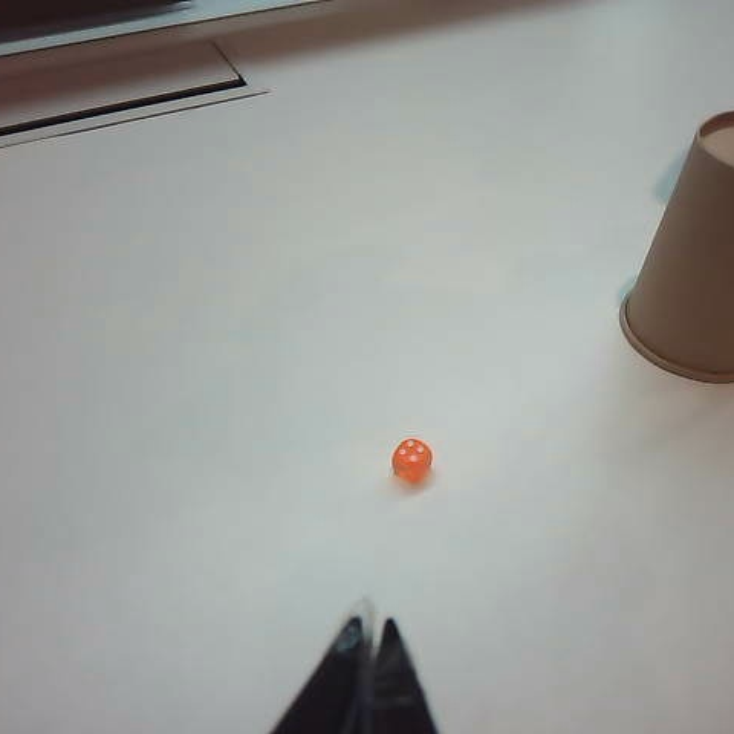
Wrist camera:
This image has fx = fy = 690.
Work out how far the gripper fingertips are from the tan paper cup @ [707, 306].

Approximately 22.9 cm

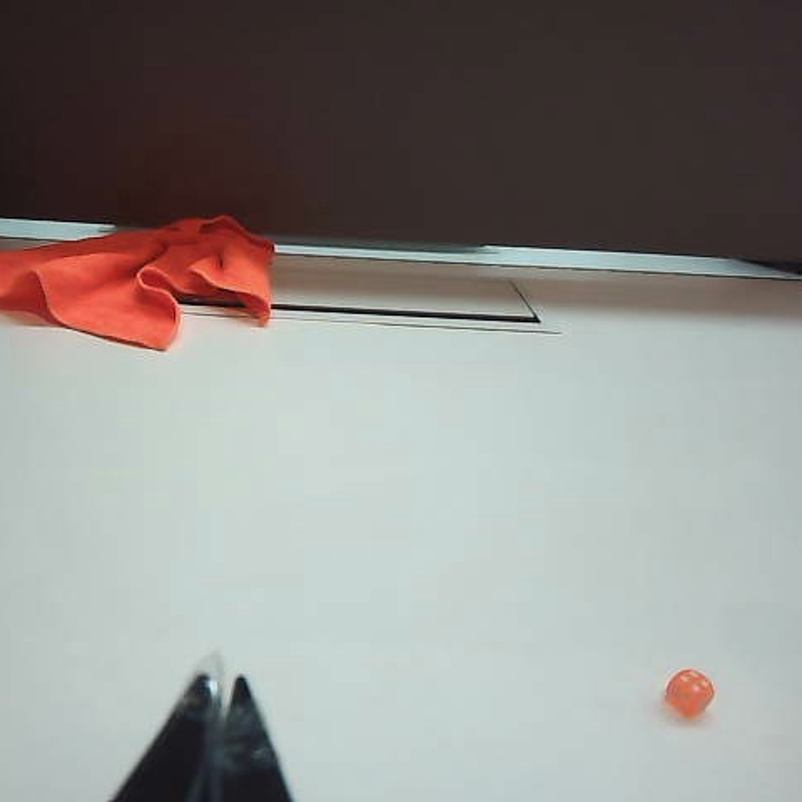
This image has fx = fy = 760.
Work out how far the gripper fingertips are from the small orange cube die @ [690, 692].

Approximately 24.5 cm

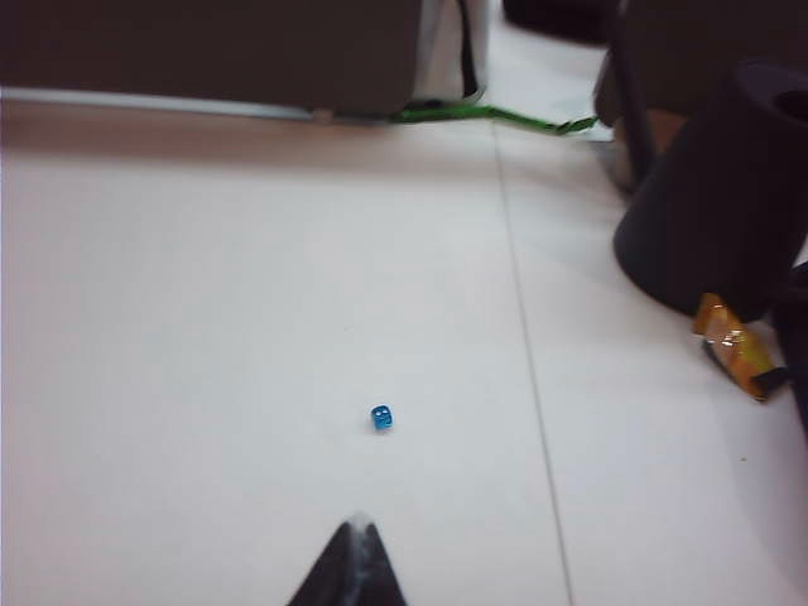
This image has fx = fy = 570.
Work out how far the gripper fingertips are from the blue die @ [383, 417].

Approximately 28.9 cm

